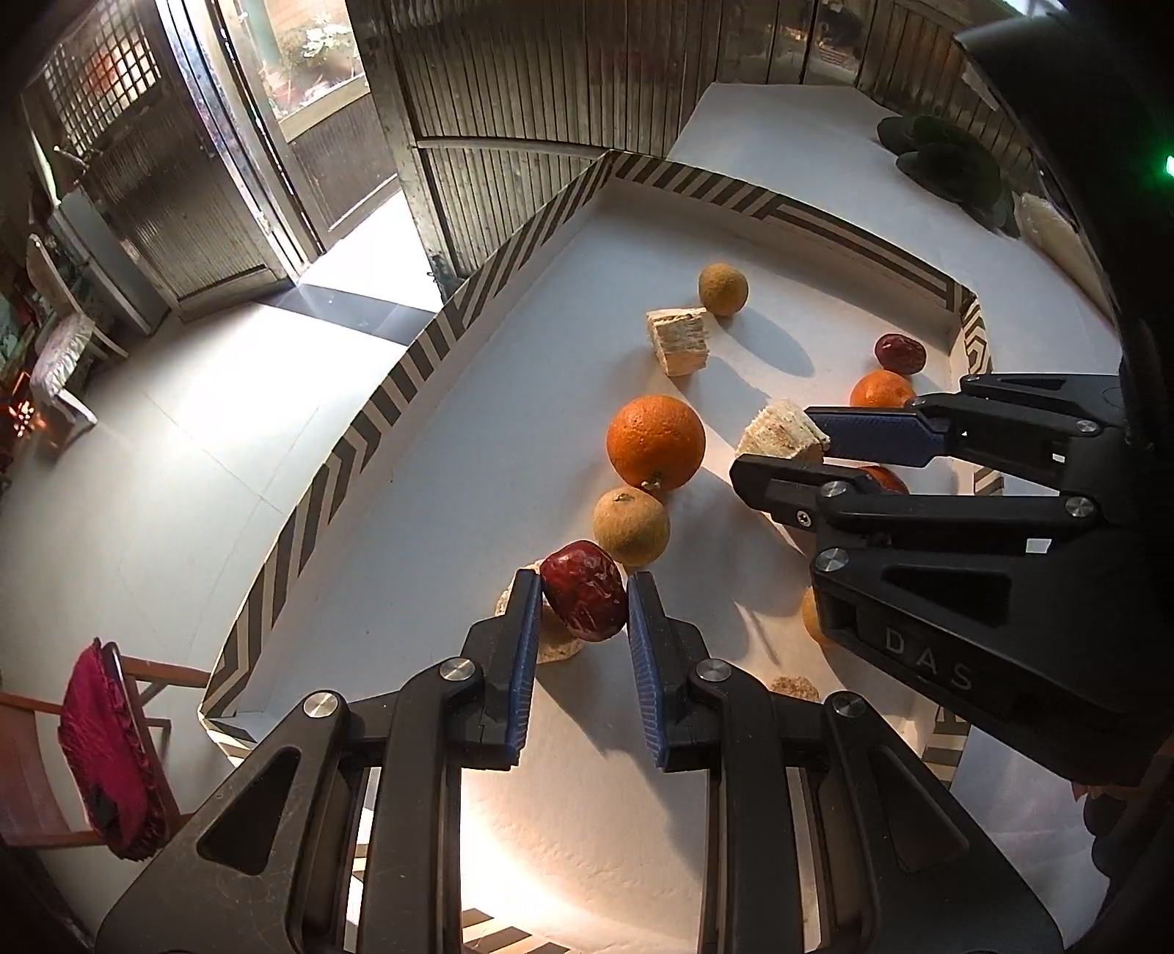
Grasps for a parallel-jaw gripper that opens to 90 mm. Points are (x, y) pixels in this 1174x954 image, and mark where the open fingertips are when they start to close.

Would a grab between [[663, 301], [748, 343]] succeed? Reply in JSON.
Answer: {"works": false, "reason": "slips"}

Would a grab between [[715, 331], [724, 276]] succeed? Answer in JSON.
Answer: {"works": true}

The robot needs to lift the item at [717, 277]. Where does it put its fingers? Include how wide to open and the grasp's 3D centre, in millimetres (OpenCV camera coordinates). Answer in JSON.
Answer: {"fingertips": [[670, 295], [768, 318]], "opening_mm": 46, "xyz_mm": [63, -78, 188]}

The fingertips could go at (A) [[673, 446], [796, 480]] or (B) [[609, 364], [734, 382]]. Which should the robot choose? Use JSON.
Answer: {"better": "B", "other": "misses"}

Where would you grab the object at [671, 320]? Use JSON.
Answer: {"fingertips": [[616, 343], [731, 369]]}

